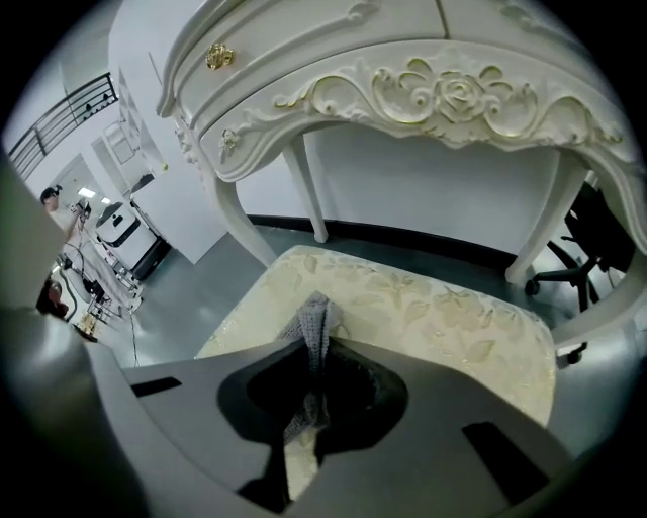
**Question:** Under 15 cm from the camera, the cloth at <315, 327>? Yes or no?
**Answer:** yes

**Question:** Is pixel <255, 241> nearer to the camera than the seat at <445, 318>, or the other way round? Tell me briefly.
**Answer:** Closer: the seat at <445, 318>

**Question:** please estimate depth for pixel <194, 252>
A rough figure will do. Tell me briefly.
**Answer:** Roughly 108 cm from the viewpoint.

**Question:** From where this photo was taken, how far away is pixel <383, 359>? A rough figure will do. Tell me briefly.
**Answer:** It's roughly 7 cm from the lens.

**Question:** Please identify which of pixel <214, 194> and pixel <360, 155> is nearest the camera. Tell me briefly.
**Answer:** That would be pixel <214, 194>.

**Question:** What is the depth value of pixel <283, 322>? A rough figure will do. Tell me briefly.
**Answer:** Pixel <283, 322> sits about 13 cm away.

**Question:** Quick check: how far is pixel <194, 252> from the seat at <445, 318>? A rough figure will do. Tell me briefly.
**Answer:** Around 154 cm.

